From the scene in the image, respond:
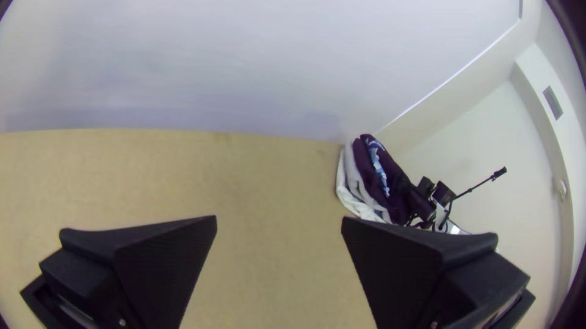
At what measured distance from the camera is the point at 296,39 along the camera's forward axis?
0.413 metres

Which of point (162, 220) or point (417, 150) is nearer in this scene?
point (162, 220)

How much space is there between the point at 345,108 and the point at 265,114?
32.3 centimetres

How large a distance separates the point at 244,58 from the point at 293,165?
11.34 inches

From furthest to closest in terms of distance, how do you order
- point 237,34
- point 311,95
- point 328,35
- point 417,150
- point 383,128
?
point 417,150 → point 383,128 → point 311,95 → point 328,35 → point 237,34

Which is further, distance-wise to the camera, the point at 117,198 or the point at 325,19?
the point at 325,19

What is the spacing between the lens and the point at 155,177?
319 mm

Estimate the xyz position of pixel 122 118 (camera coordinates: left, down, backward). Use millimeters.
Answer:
(397, -128, -421)

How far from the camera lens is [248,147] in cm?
47.3

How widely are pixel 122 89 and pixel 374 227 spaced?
518 mm

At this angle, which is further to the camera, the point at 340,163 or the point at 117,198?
the point at 340,163

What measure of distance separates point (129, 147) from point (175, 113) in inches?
8.38

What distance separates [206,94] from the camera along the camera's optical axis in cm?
48.0

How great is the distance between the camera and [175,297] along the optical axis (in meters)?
0.063

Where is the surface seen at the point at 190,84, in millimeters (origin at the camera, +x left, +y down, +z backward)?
(204, -197, -434)

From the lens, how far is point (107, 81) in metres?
0.313

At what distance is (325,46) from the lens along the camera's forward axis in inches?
17.85

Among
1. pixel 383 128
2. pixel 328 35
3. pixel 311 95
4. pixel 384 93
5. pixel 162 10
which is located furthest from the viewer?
pixel 383 128

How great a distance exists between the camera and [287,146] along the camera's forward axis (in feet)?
1.808

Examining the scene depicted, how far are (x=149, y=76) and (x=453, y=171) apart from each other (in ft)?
7.066

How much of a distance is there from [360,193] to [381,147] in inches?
7.22

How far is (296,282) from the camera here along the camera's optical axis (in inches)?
14.71

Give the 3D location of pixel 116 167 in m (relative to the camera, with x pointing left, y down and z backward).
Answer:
(0.273, -0.002, -0.280)
